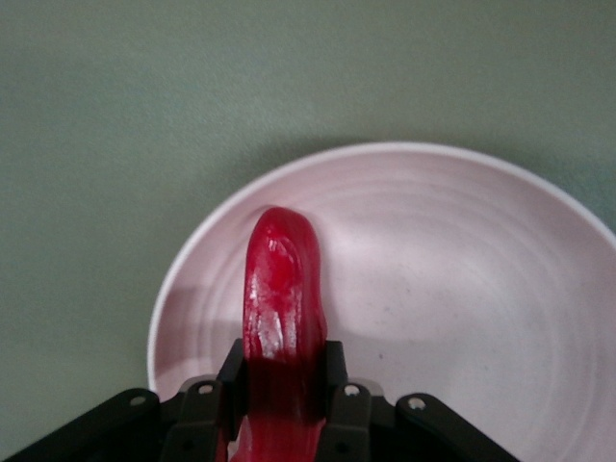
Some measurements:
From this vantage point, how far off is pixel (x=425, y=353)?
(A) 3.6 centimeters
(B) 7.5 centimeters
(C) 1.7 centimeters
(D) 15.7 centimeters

D

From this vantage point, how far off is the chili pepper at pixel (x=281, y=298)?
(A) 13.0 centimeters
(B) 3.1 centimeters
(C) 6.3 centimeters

A

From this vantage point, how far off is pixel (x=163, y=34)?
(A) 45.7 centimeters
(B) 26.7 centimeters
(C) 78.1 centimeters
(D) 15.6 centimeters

D

